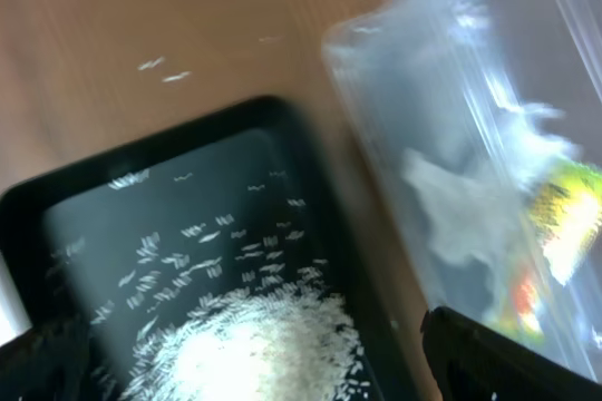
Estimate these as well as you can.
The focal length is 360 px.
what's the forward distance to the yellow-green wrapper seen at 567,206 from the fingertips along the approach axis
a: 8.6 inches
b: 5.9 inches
b
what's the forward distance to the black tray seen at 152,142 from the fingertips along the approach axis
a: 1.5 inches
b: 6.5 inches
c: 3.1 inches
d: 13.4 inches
b
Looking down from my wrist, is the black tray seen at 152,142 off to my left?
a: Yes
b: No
a
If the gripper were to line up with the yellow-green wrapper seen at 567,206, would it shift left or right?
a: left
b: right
b
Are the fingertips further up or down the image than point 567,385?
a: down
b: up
b
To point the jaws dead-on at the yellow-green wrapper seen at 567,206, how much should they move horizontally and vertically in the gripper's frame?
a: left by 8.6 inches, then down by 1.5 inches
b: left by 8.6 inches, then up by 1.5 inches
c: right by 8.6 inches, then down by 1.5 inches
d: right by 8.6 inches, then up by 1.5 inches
c
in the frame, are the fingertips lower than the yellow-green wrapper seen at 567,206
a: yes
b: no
a
